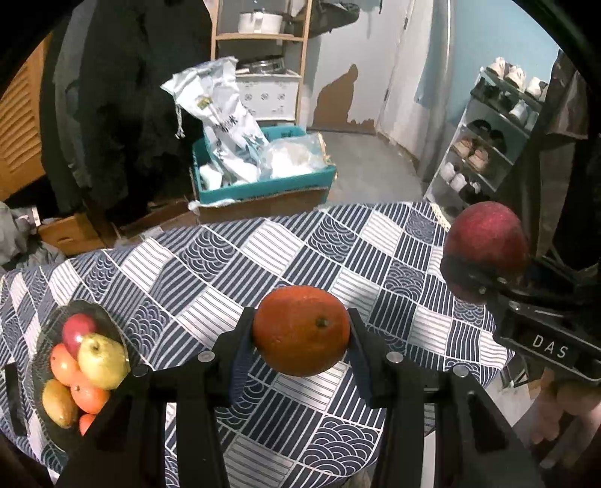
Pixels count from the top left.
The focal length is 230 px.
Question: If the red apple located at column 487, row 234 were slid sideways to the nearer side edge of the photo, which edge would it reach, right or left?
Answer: Right.

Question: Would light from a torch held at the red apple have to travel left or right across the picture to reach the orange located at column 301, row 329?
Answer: Left.

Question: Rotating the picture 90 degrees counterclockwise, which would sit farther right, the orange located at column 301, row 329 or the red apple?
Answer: The orange.

